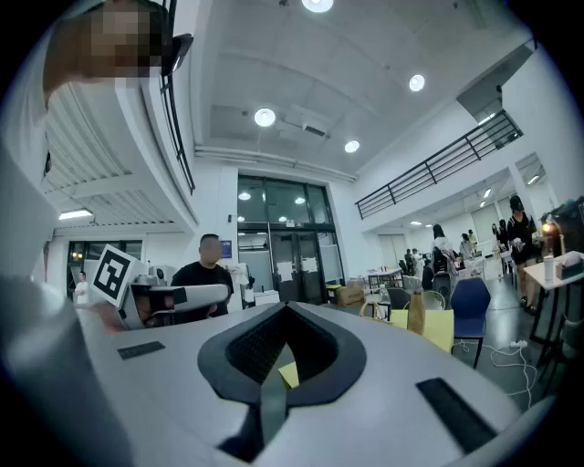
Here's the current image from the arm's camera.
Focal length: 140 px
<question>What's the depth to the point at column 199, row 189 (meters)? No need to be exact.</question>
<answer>approx. 3.19 meters</answer>
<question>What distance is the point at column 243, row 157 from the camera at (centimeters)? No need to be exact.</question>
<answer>approx. 358 centimeters</answer>
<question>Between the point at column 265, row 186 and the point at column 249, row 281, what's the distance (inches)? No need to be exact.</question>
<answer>approx. 117 inches</answer>
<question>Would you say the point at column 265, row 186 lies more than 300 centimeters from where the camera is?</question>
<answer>yes</answer>
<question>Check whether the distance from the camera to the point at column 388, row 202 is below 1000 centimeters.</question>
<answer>yes</answer>
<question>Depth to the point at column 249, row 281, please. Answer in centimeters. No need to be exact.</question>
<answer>approx. 295 centimeters</answer>
